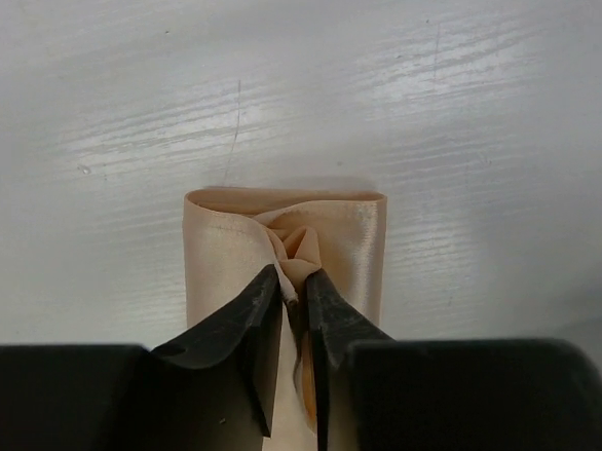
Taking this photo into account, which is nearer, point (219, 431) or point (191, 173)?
point (219, 431)

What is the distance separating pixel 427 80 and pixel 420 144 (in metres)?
0.025

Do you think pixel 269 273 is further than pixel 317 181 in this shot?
No

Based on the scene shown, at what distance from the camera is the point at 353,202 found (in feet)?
0.549

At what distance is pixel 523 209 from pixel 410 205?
0.050 m

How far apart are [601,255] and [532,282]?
0.032 meters

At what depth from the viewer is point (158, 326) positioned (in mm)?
196

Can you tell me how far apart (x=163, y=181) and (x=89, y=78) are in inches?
1.97

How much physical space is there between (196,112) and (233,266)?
6.6 centimetres

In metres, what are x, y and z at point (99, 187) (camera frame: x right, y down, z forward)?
(-0.089, -0.017, 0.178)

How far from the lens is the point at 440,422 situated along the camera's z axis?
3.0 cm

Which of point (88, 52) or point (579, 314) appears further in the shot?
point (579, 314)

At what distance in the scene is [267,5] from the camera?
155 millimetres

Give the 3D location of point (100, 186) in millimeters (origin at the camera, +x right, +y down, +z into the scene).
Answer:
(-88, -17, 178)

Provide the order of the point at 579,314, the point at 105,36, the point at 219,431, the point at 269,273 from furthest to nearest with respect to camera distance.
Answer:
the point at 579,314, the point at 105,36, the point at 269,273, the point at 219,431

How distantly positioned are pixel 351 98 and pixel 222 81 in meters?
0.053

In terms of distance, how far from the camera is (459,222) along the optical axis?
0.175 m

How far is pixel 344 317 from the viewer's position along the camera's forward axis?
9.3cm

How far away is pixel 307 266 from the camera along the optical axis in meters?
0.148

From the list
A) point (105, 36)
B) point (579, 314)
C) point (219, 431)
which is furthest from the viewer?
point (579, 314)

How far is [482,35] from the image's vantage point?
15.5 centimetres

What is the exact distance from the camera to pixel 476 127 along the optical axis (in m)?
0.164

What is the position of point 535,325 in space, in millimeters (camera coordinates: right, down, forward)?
(112, 48, 188)
